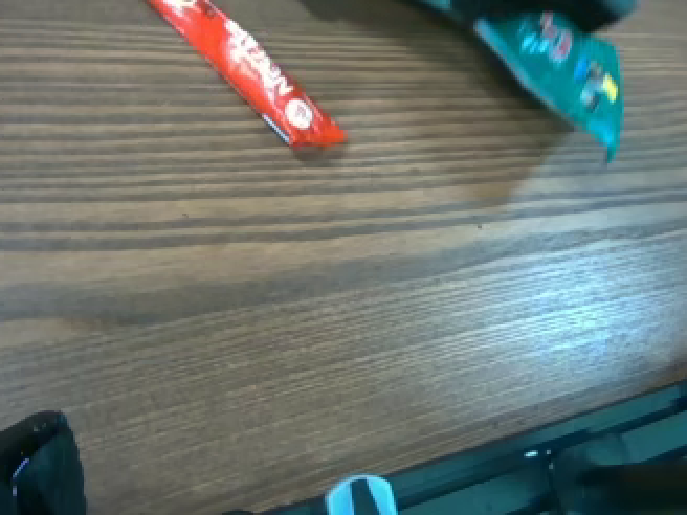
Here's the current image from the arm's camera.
distance left right from fingers to the packet at (x=223, y=40)? Use a full sentence. The left-right offset of the packet at (x=223, y=40) with respect to the end effector is 90 mm left.
depth of the packet at (x=223, y=40)
Tell me briefly. The camera depth at the packet at (x=223, y=40) is 331 mm.
